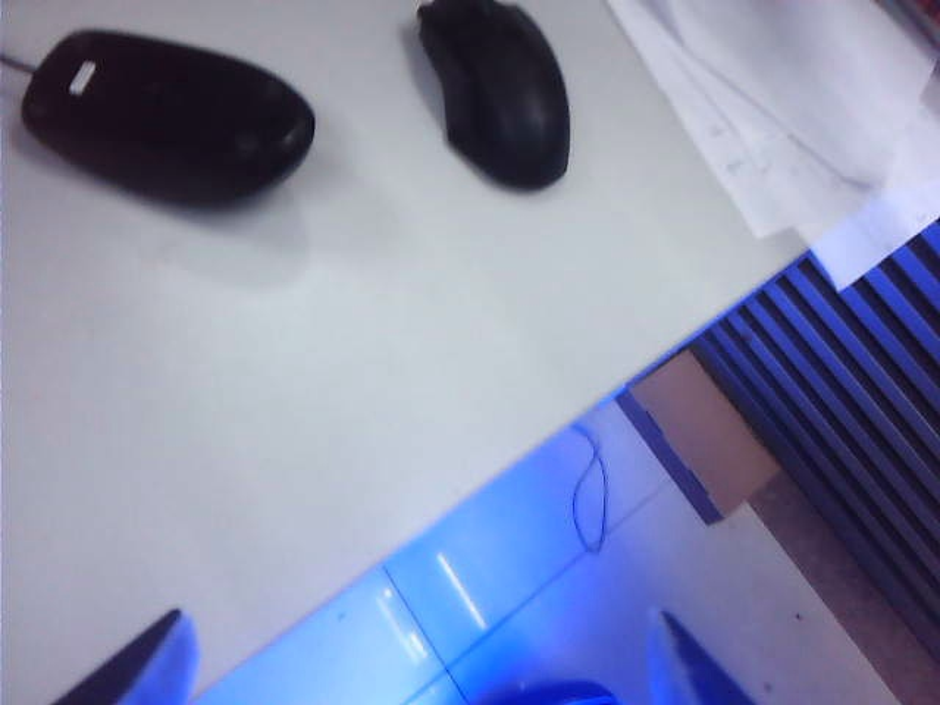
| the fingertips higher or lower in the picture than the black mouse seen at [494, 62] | Lower |
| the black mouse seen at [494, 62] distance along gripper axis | 28 cm |
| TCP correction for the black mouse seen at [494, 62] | Right: 1 cm and up: 5 cm |
